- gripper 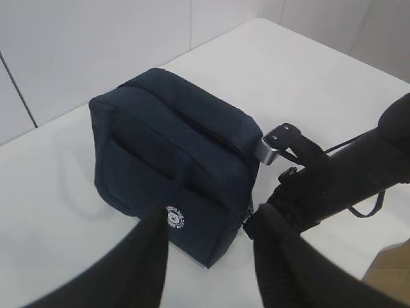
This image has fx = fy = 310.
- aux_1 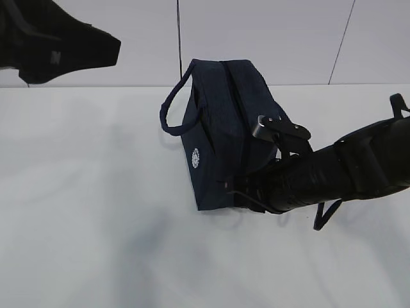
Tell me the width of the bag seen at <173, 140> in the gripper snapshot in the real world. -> 21.7 centimeters.
